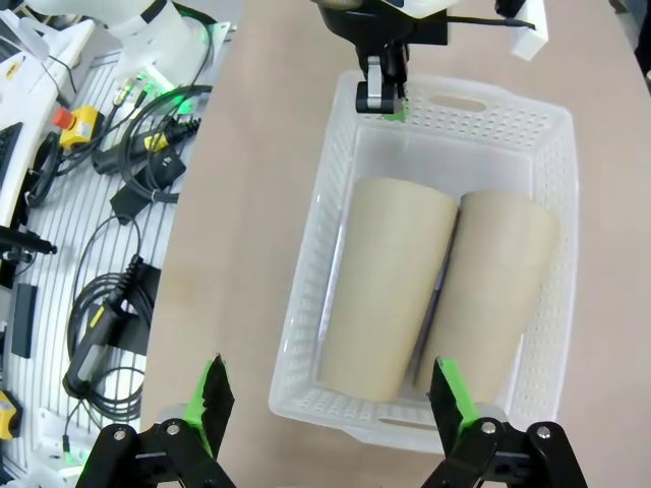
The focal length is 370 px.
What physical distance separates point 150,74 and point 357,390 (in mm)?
606

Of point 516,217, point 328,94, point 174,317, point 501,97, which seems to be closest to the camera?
point 516,217

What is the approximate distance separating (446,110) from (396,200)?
0.417ft

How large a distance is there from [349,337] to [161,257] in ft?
1.307

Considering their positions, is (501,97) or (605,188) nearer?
(501,97)

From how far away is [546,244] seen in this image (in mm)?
237

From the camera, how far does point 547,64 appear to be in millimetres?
355

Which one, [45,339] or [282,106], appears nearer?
[282,106]

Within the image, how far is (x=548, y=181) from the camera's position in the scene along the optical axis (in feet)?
0.953

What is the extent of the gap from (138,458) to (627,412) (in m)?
0.405

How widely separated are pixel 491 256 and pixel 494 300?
0.030m

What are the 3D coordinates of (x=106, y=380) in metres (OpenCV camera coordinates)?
(-0.364, 0.201, 0.510)

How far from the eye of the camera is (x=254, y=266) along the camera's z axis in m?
0.356

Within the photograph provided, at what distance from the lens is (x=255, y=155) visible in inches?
15.15

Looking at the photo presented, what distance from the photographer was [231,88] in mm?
415

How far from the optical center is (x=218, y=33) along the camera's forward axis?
0.624 metres

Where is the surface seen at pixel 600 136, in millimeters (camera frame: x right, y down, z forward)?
(311, -139, 324)

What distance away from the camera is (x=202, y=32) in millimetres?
623

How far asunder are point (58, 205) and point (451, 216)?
0.736m

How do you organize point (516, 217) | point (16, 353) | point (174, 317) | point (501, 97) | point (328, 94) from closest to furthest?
point (516, 217) < point (501, 97) < point (174, 317) < point (328, 94) < point (16, 353)

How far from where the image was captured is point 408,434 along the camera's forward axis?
23.7cm

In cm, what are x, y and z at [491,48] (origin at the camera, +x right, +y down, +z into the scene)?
(20.0, -25.6, 37.0)
